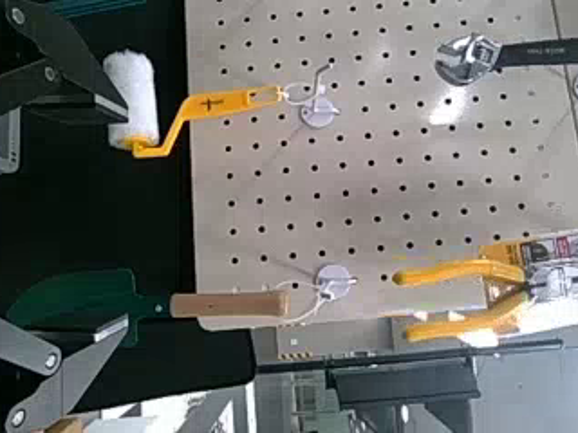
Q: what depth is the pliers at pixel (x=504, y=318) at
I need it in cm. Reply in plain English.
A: The camera is separated from the pliers at pixel (x=504, y=318) by 27.8 cm.
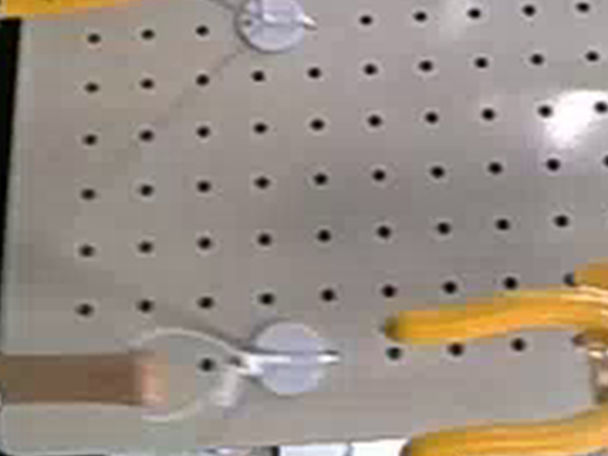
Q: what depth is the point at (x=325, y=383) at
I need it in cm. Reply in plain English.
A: The camera is separated from the point at (x=325, y=383) by 33.7 cm.
